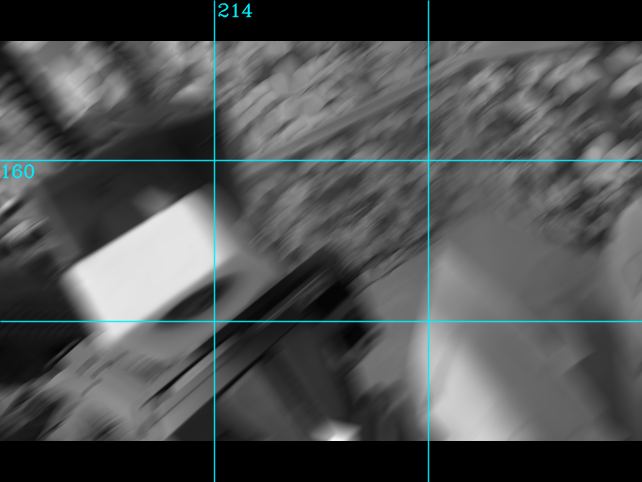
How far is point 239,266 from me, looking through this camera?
8 centimeters from the camera.
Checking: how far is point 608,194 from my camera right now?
Maybe 48 centimeters.
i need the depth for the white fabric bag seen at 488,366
28 centimeters from the camera.
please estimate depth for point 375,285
About 80 centimeters.
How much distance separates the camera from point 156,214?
The camera is 8 centimeters from point 156,214.
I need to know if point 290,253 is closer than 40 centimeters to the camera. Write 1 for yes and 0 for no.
0
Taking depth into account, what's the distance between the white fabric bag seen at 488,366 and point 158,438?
Approximately 28 centimeters.
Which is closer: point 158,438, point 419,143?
Point 158,438 sits closer.
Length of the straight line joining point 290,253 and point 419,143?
Just about 43 centimeters.
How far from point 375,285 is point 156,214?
That's roughly 75 centimeters.
